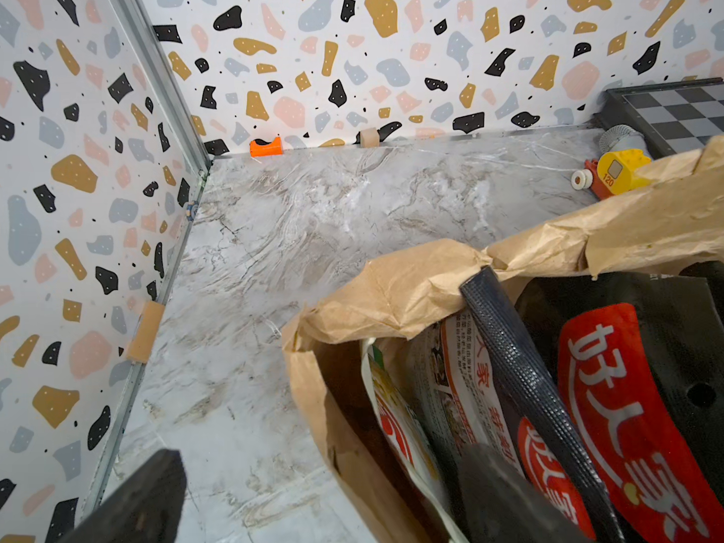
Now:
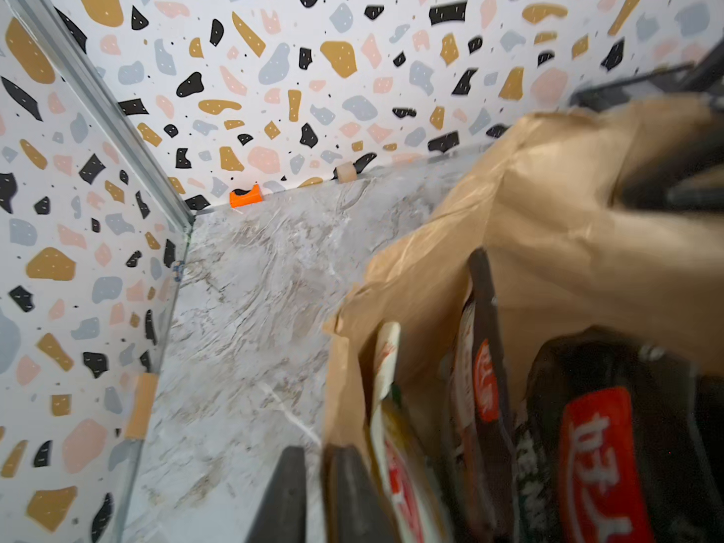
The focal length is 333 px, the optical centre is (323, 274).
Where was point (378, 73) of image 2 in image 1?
[417, 37]
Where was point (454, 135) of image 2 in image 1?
[480, 116]
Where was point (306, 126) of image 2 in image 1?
[337, 83]
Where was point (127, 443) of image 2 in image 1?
[128, 363]
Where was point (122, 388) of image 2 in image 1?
[128, 310]
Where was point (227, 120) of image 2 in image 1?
[259, 63]
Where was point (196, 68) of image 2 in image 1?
[237, 1]
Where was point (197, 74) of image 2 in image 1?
[238, 8]
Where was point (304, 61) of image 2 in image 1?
[347, 13]
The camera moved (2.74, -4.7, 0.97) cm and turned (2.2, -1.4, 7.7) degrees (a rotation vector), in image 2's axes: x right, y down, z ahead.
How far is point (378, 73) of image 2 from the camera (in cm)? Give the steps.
Same point in image 1: (417, 37)
Lens distortion: small, but non-square pixels can throw off triangulation
Depth ≈ 51.3 cm
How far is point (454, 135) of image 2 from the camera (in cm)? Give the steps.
Same point in image 1: (480, 116)
Lens distortion: small, but non-square pixels can throw off triangulation
Depth ≈ 60.3 cm
